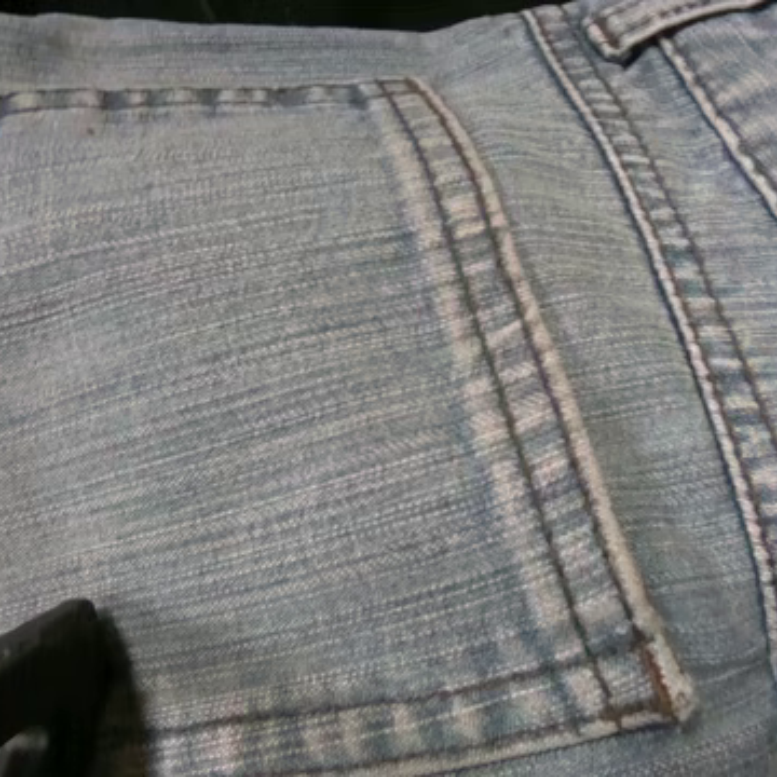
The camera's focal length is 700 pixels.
The separation between the fingertips and the denim measures 5.6 centimeters.
The separation between the fingertips and the back pocket measures 6.1 centimeters.
